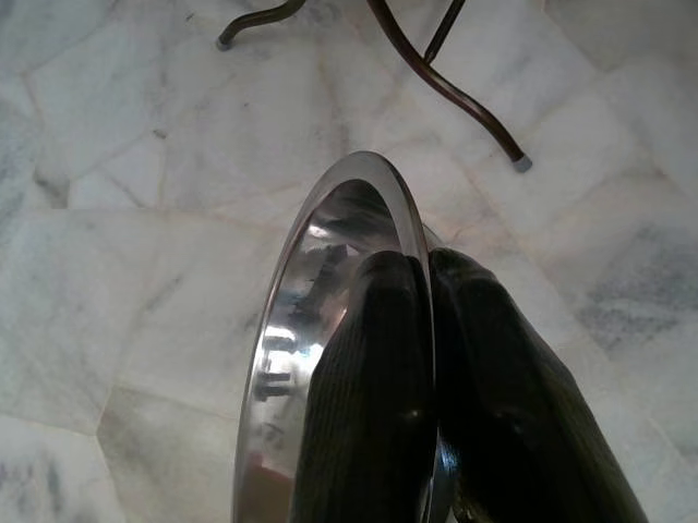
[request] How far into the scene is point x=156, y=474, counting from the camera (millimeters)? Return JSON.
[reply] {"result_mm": 704}
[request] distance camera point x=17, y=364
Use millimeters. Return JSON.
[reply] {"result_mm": 799}
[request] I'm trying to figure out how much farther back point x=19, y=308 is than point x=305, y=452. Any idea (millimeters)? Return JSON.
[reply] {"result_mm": 768}
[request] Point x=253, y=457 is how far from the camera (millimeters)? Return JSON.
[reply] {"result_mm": 222}
